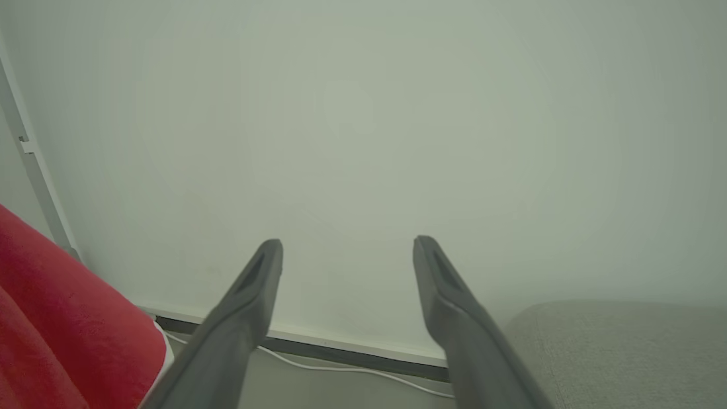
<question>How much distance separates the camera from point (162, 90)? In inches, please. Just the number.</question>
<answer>22.2</answer>
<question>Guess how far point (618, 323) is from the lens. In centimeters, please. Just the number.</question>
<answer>37.5</answer>
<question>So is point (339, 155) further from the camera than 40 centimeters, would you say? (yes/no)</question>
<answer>yes</answer>
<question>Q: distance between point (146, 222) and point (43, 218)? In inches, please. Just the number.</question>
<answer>9.7</answer>
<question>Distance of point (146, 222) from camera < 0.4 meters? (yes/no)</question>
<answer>no</answer>
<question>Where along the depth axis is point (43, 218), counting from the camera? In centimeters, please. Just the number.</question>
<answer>68.1</answer>
